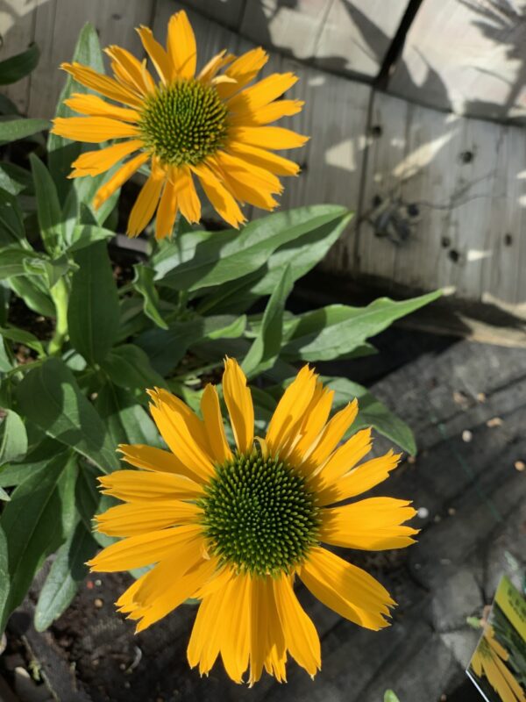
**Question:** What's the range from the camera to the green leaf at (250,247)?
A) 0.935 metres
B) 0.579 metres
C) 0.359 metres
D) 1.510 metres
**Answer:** C)

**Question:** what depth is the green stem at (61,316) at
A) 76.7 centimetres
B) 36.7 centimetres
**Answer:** B)

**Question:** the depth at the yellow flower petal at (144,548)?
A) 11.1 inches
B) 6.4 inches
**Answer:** A)

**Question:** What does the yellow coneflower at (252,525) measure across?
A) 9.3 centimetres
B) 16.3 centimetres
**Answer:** A)

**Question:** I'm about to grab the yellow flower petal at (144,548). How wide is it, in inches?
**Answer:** 0.3 inches

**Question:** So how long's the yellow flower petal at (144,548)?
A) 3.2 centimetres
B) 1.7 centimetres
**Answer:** A)

